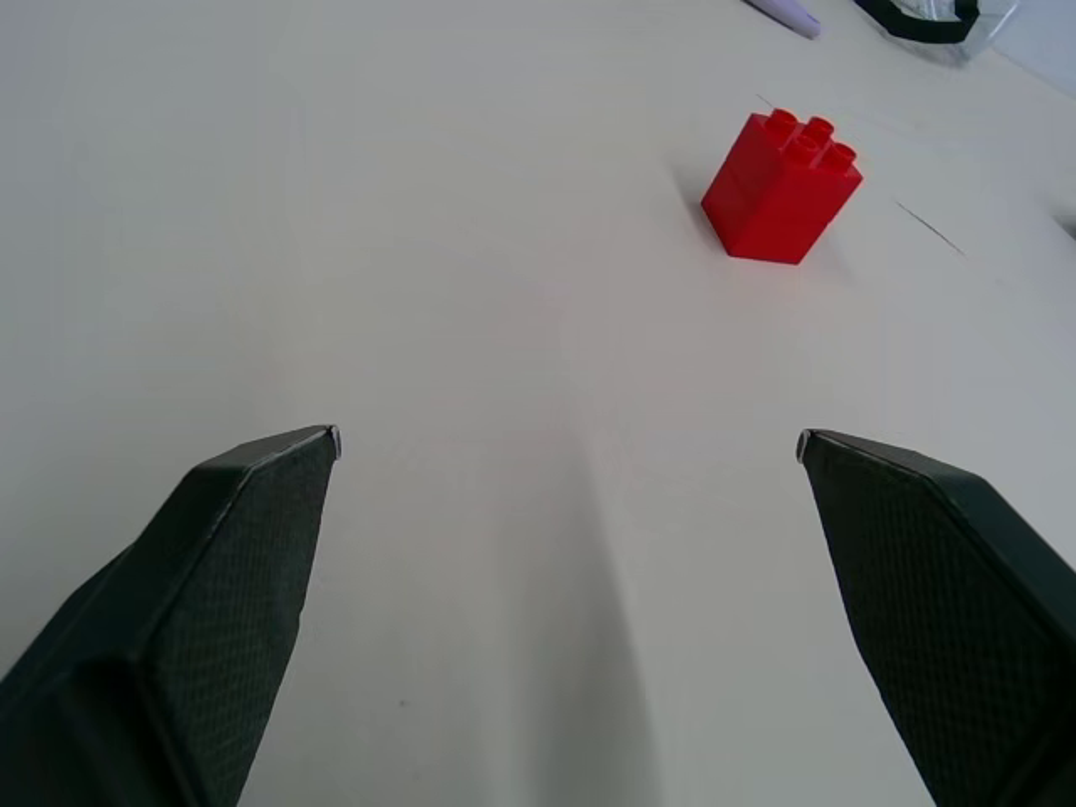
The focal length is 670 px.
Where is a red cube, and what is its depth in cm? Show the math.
Location: (782, 187)
Endpoints: (726, 157), (832, 219)
Size in pixels = sqrt((832 - 726)^2 + (219 - 157)^2) = 123 px
True size ≈ 4.3 cm
Depth = focal length * true size / size in pixels = 670 * 4.3 / 123 = 23.4 cm
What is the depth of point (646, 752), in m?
0.117
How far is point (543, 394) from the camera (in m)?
0.168
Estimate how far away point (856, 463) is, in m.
0.085
